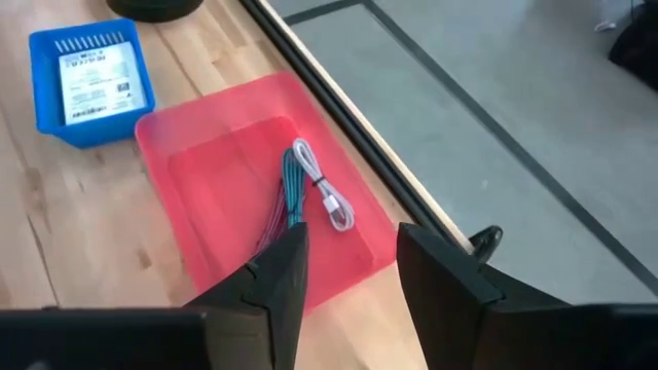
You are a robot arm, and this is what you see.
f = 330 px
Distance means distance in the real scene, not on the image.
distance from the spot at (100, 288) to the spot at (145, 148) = 0.15 m
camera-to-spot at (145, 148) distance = 0.35 m
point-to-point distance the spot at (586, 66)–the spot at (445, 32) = 0.83 m
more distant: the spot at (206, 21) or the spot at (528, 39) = The spot at (528, 39)
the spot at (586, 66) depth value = 1.91 m
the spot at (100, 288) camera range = 0.33 m
